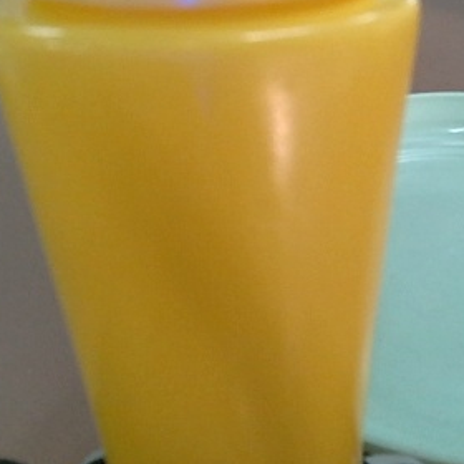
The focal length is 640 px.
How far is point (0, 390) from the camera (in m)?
0.21
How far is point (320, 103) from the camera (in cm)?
6.0
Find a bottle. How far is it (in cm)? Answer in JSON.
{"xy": [212, 207], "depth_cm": 6.0}
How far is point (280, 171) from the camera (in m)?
0.06
